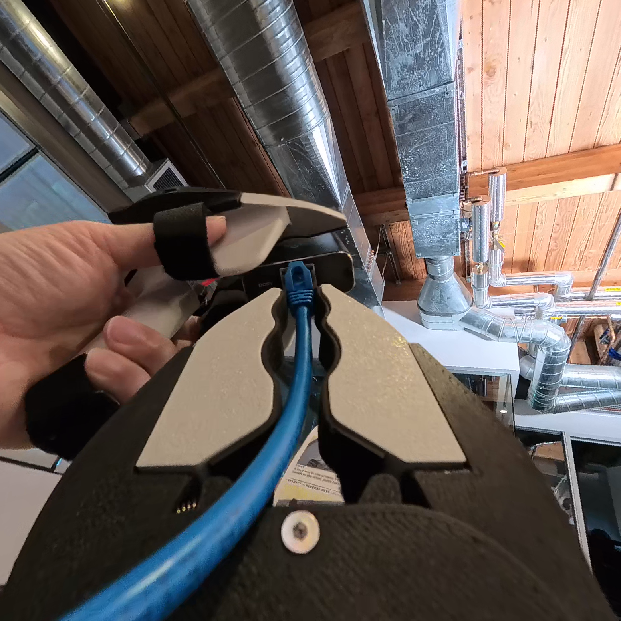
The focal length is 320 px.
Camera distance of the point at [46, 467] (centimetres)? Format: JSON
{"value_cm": 250.4}
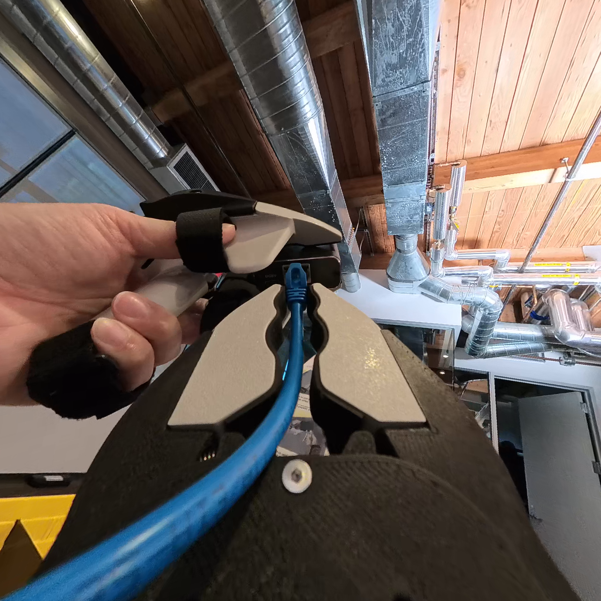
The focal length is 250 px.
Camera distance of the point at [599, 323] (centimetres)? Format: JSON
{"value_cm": 275.6}
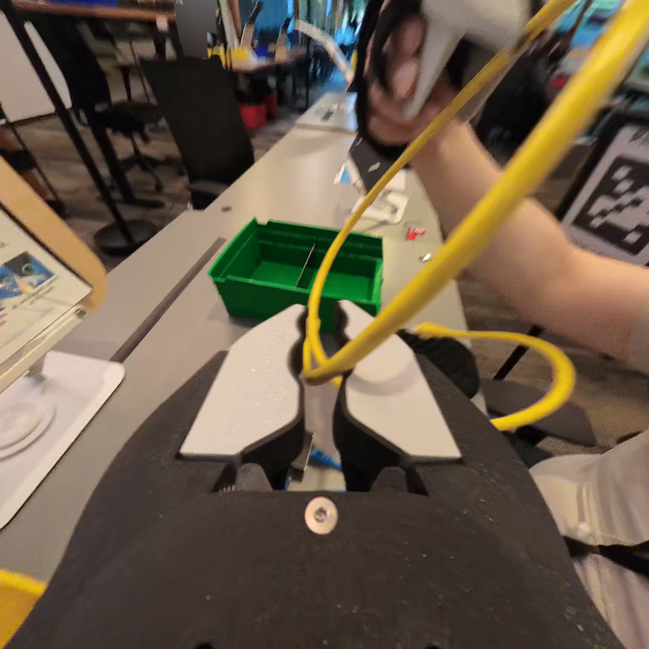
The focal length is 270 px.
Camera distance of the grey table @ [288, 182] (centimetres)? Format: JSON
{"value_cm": 107.0}
